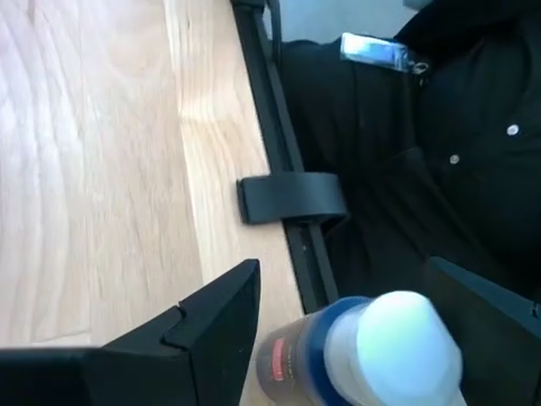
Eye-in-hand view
The nearer to the camera, of point (x=486, y=214) and point (x=479, y=346), is point (x=479, y=346).
Ranking point (x=515, y=147) and point (x=246, y=150) by depth, the farther comes out as point (x=515, y=147).
In camera coordinates, point (x=198, y=340) has a depth of 0.063 metres.
Point (x=191, y=331) sits 0.065 metres from the camera.
